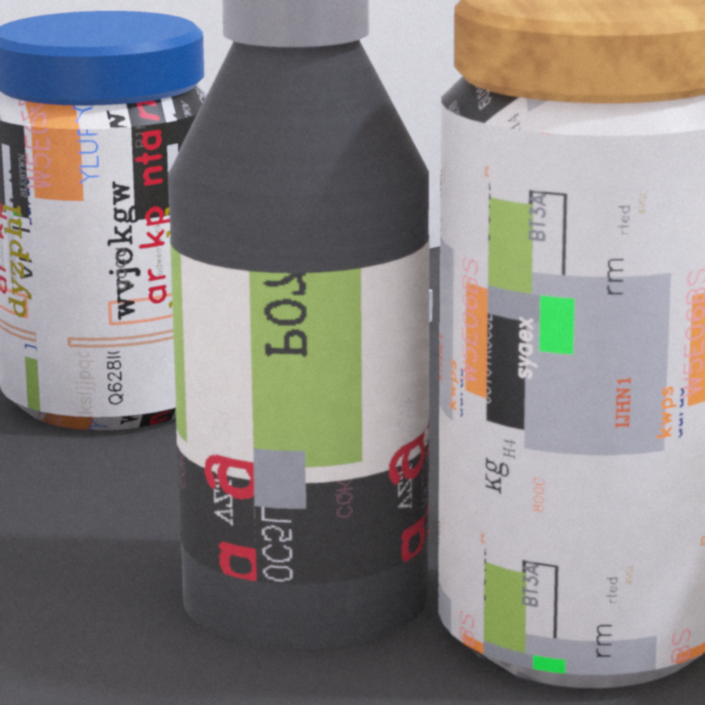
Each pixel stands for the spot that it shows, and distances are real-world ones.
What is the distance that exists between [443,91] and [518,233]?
0.329 meters

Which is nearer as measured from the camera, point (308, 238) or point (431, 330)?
point (308, 238)

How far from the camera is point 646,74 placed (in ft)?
1.332

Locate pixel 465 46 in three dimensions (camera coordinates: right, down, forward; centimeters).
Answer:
(2.2, -5.8, 42.3)

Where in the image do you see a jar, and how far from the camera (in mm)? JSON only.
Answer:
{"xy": [574, 338], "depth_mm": 420}

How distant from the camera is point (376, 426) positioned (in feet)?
1.498

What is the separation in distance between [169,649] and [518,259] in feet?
0.383

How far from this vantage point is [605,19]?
40.8 centimetres

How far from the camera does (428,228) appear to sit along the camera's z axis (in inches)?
18.22

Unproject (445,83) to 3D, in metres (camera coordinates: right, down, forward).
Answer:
(0.031, -0.090, 0.741)

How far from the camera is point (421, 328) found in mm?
463

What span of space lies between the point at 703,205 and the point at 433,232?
1.116 feet

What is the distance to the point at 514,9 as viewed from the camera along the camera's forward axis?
418 millimetres

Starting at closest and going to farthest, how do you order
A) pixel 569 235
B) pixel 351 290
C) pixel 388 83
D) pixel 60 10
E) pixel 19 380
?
pixel 569 235 < pixel 351 290 < pixel 19 380 < pixel 60 10 < pixel 388 83

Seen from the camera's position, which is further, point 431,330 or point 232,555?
point 431,330

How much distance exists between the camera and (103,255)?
570mm

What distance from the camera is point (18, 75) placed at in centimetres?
56.4
